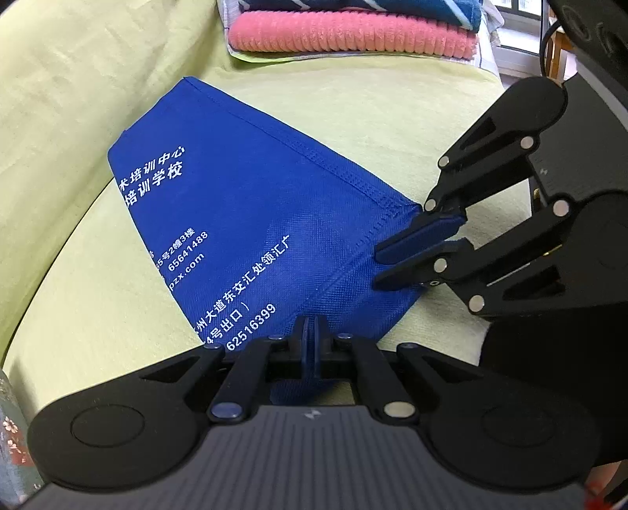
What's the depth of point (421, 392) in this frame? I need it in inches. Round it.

~3 in

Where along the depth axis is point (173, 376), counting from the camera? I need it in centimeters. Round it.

~7 cm

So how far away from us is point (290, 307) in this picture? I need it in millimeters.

~197 mm

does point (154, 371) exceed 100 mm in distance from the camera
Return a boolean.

false

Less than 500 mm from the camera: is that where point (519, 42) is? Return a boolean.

false

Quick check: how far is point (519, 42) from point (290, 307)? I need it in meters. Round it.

~1.88 m

